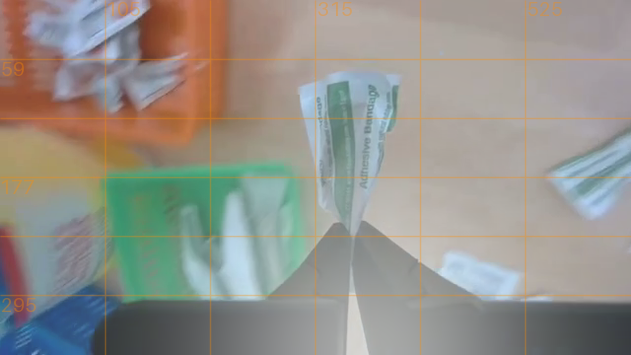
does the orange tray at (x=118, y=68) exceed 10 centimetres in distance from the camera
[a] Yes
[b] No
[a]

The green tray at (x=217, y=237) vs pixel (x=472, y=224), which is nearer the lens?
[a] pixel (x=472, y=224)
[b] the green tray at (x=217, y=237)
[a]

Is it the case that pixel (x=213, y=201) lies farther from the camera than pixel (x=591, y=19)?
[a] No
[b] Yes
[b]

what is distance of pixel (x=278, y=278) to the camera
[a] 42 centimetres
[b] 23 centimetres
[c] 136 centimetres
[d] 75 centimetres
[b]

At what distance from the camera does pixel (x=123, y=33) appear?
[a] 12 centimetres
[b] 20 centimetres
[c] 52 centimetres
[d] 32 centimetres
[b]

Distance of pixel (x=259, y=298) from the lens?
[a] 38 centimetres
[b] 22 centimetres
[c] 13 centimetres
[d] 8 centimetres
[b]

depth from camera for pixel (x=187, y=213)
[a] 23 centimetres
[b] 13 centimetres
[a]

